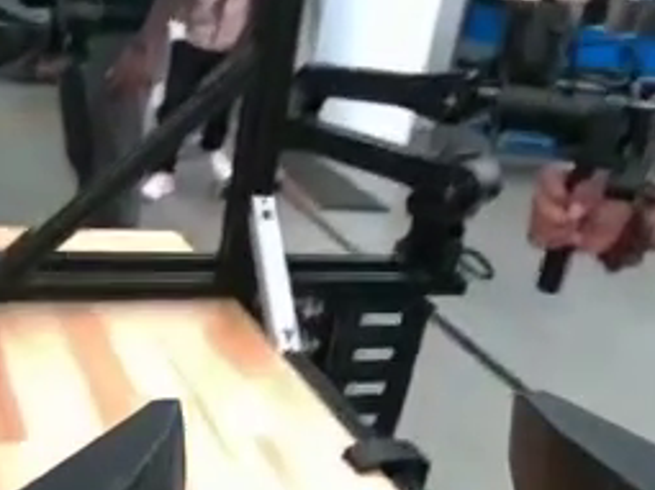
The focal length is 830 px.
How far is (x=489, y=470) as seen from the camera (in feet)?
7.472

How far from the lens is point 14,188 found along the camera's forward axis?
3.313 m

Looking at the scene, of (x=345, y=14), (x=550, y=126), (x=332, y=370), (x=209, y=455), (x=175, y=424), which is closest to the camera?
(x=175, y=424)

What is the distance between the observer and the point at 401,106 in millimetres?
886

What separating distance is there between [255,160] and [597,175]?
1.031 feet

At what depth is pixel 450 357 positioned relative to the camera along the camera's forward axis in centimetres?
294.5

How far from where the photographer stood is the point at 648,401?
2959 millimetres

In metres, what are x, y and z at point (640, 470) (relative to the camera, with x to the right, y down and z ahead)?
(0.030, 0.022, 0.081)

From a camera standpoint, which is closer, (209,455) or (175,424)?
(175,424)

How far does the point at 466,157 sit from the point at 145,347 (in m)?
0.400

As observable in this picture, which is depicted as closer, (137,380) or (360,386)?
(137,380)

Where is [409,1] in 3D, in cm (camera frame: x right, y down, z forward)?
(45.6, -137.4, 481.8)

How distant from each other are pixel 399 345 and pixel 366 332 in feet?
0.164

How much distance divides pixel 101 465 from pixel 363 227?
4.141 m

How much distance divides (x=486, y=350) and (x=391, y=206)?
1.729 meters

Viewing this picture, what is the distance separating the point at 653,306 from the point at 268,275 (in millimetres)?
3565

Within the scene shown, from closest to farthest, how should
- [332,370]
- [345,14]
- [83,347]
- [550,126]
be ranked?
[83,347]
[550,126]
[332,370]
[345,14]

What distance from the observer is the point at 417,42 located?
16.033 feet

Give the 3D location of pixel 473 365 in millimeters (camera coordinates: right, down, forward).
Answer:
(506, 424, 2919)

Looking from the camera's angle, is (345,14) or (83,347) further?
(345,14)

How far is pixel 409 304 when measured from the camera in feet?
3.080

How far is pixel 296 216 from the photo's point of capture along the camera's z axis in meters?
4.154

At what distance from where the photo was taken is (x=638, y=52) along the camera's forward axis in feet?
19.268
